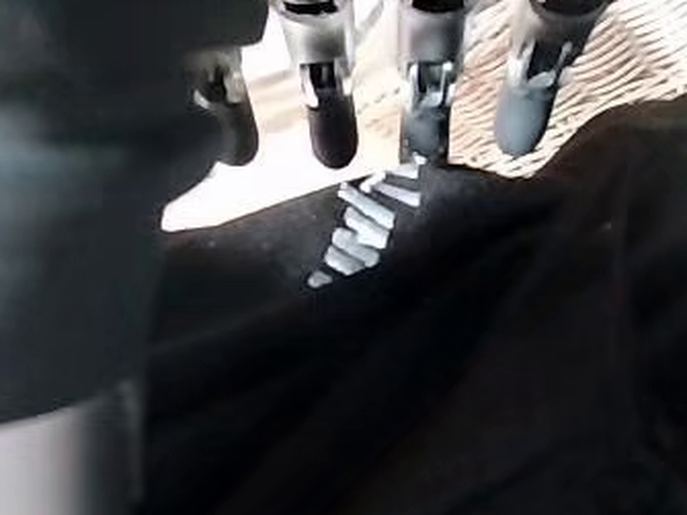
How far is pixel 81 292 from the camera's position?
79mm

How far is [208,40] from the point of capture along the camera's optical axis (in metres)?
0.081

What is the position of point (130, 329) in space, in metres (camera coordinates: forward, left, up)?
(0.086, 0.029, -0.010)

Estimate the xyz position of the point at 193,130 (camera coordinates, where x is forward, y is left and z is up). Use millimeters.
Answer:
(82, 19, 16)

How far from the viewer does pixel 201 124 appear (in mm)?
84

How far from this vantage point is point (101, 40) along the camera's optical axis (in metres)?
0.068

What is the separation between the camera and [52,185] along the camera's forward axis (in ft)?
0.235

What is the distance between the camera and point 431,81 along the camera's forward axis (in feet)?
0.608

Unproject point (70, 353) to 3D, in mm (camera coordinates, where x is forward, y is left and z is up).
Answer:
(81, 35, -12)

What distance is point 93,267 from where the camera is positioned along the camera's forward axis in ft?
0.257

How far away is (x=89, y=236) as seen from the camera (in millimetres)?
76

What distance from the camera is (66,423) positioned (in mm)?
80
